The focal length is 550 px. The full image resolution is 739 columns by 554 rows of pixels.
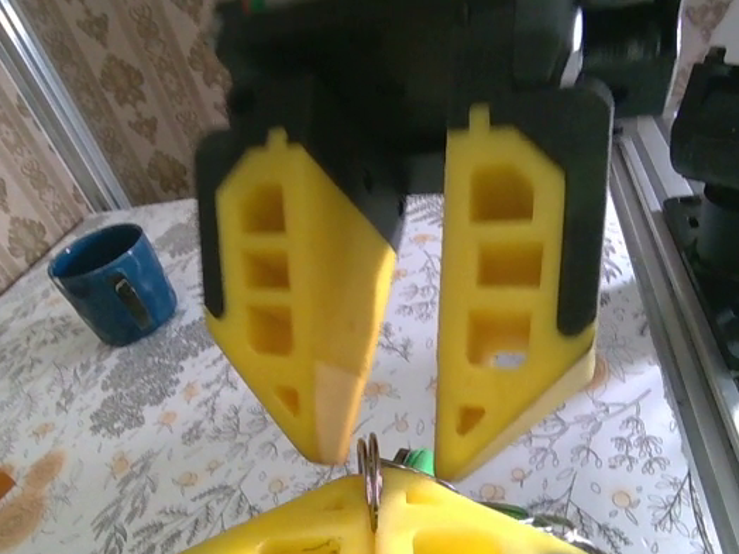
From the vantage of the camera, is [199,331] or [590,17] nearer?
[590,17]

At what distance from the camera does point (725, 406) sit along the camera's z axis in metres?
0.32

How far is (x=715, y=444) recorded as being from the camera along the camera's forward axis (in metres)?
0.30

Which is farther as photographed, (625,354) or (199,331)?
(199,331)

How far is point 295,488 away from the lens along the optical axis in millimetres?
340

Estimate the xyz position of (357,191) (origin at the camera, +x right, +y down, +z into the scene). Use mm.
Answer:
(-3, -20, 129)

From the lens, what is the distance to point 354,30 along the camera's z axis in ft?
0.35

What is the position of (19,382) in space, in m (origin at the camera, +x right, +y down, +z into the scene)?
(-0.331, 0.100, 0.509)

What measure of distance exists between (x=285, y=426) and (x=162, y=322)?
1.481ft

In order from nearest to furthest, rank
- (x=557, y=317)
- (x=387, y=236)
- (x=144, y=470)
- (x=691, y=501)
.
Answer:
(x=557, y=317) → (x=387, y=236) → (x=691, y=501) → (x=144, y=470)

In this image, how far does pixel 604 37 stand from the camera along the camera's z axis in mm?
115

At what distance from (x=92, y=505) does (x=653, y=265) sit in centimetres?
44.7

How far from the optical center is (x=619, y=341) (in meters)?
0.37

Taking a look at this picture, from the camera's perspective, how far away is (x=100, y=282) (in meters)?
0.46

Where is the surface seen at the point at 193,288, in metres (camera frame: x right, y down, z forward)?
(-0.182, 0.012, 0.569)

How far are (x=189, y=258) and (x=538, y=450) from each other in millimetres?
451

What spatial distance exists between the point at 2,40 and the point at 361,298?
2.651ft

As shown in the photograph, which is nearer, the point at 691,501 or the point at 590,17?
the point at 590,17

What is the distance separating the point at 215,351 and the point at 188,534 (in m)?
0.17

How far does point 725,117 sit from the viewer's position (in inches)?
12.51

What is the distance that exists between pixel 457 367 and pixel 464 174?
33mm

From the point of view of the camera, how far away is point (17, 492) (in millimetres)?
393

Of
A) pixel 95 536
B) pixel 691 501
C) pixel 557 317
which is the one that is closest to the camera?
pixel 557 317
